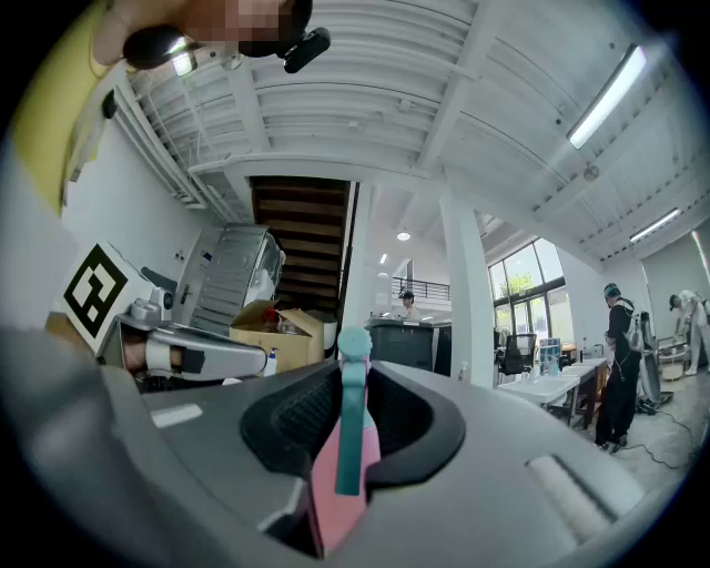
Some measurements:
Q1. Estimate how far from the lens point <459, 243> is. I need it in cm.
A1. 121cm

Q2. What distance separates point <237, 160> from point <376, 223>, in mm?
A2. 5158mm

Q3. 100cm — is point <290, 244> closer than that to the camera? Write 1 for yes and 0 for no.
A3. 0

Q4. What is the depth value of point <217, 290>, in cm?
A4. 117cm

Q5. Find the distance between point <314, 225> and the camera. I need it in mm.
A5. 2143mm

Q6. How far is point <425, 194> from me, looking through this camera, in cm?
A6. 159cm

